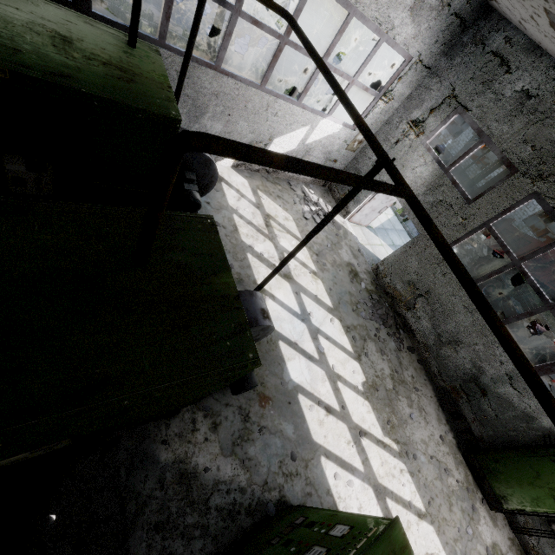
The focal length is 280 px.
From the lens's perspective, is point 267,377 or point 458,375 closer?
point 267,377

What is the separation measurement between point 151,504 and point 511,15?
12.6m

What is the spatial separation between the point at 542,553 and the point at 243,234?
11.7m

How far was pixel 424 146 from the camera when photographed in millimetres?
9078

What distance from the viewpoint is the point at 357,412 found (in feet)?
23.1

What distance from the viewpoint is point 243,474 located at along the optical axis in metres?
5.03

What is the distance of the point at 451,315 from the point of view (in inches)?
342

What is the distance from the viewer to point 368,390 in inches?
300

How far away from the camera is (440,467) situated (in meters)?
7.55

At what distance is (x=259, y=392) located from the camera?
19.6ft

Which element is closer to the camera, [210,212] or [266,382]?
[266,382]

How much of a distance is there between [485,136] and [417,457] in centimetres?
897

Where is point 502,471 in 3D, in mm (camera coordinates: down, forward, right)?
(5219, 7473, 6060)

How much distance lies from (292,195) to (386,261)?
169 inches

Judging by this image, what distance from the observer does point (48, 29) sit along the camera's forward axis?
386cm

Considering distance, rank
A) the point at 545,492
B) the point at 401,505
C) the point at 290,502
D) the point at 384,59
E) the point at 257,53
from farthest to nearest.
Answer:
the point at 257,53
the point at 384,59
the point at 545,492
the point at 401,505
the point at 290,502

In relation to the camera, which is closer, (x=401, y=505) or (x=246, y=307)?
(x=246, y=307)

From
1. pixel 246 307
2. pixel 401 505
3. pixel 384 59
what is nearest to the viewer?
pixel 246 307

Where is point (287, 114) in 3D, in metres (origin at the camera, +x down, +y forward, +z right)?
(-4.95, 8.40, 0.30)

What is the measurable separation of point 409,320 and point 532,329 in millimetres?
7719

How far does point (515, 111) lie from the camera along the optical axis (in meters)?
7.22

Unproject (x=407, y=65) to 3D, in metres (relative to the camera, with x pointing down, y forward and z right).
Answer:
(-6.39, 8.36, 3.91)

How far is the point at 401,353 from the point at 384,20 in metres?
9.35
